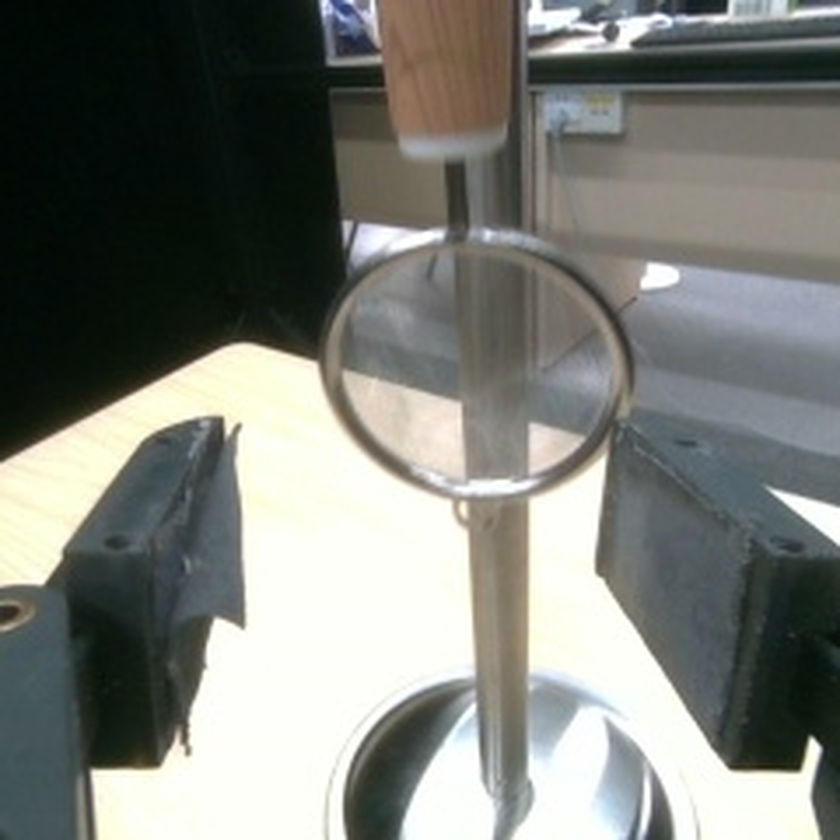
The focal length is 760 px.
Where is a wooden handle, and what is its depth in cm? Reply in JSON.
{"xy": [446, 36], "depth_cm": 12.5}
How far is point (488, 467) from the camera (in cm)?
18.1
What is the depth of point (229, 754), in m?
0.341
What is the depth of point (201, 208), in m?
1.469
